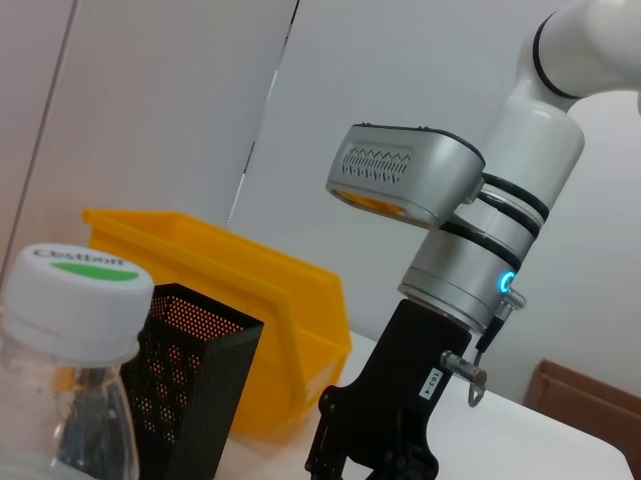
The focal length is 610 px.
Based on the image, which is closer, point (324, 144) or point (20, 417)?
point (20, 417)

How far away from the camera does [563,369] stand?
256.9cm

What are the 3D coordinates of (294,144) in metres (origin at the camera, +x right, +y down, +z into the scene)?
(-0.028, -0.143, 0.883)

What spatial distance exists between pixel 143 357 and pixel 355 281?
56.2 cm

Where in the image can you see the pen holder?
(189, 370)

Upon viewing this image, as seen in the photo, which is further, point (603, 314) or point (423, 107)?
point (603, 314)

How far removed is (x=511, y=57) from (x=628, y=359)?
85.67 inches

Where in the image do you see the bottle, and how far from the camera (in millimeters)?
(71, 380), 138 millimeters

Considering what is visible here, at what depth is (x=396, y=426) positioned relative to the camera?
13.94 inches

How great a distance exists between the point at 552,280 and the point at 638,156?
1.971 feet

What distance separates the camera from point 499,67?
0.800m

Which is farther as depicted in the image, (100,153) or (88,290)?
(100,153)

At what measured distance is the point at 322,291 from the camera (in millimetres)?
552

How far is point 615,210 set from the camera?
8.260 feet

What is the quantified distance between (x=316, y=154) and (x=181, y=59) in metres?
0.265

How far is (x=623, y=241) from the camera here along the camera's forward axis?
2524mm

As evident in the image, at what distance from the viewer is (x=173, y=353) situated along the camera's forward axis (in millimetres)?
325

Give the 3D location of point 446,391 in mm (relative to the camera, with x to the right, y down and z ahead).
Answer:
(156, 177, 726)

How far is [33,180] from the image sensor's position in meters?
0.539

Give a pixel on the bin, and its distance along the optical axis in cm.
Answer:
[249,290], 44.0 cm
